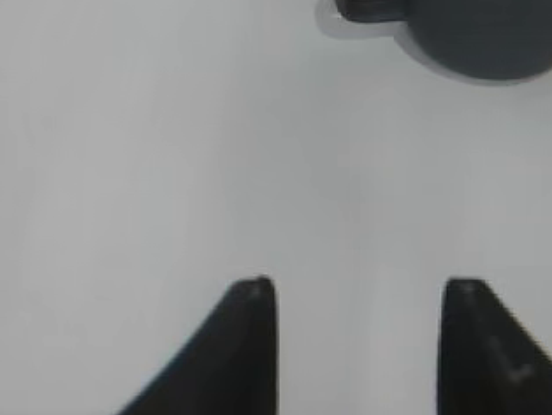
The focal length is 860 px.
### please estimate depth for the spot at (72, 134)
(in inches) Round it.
Maybe 15 inches.

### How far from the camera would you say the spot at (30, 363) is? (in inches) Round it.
13 inches.

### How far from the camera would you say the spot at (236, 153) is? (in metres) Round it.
Approximately 0.37 metres.

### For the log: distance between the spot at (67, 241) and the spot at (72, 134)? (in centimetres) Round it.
6 centimetres or so.

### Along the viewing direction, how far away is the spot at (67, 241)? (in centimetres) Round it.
Depth: 35 centimetres.

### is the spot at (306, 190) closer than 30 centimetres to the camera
no

